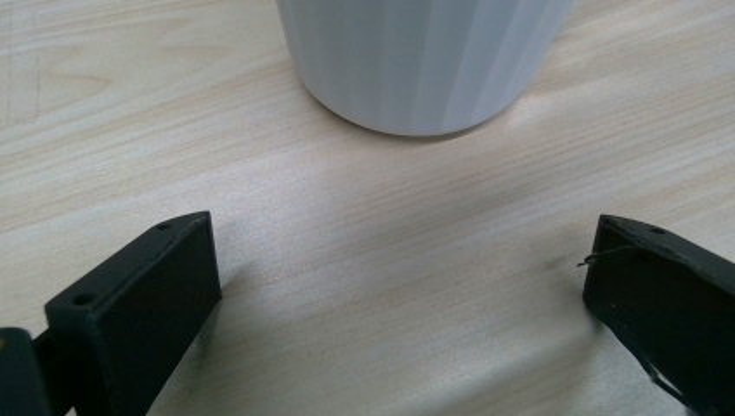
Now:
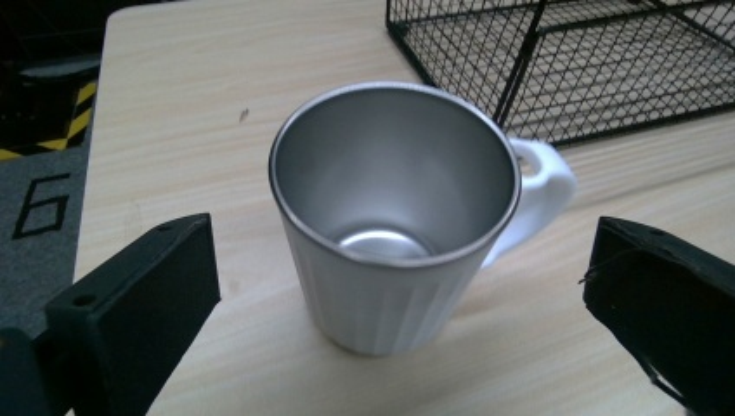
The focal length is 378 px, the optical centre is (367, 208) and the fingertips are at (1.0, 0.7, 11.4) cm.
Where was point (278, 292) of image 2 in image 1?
[257, 66]
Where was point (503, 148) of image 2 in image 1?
out of view
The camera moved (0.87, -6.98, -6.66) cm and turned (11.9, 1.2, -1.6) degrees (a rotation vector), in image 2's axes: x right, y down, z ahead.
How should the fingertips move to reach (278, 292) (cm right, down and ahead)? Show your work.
Match in image 1: (257, 66)
Lens distortion: small
With the camera's turn undone = (257, 66) rotated by (-11.9, -1.2, 1.6) degrees = (257, 147)
Shift in y = 147 − 292 = -145 px
Pixels from centre = 147 − 208 = -61 px
Depth = (focal length × move down − pixels from centre × move ahead) ÷ shift = (378 × (-6.98) − (-61) × (-6.66)) ÷ (-145) = (-2638.44 − 406.26) ÷ (-145) = -3044.7 ÷ (-145) = 21.0 cm
Right of the camera = (x − centre x) × depth ÷ focal length = (278 − 367) × 21.0 ÷ 378 = -4.9 cm
Down from the camera = (y − centre y) × depth ÷ focal length = (292 − 208) × 21.0 ÷ 378 = 4.7 cm
Offset = (right, down, depth) − fingertips = (-4.9, 4.7, 21.0) − (1.0, 0.7, 11.4) = (-5.9, 4.0, 9.6) cm
Between the fingers? no
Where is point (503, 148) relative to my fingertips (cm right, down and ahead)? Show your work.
Match in image 1: out of view, so can't triangulate
Depth ≈ 14.4 cm
Right of the camera = (x − centre x) × depth ÷ focal length = (503 − 367) × 14.4 ÷ 378 = 5.2 cm
Down from the camera = (y − centre y) × depth ÷ focal length = (148 − 208) × 14.4 ÷ 378 = -2.3 cm
Offset = (right, down, depth) − fingertips = (5.2, -2.3, 14.4) − (1.0, 0.7, 11.4) = (4.2, -3.0, 3.0) cm
Between the fingers? no
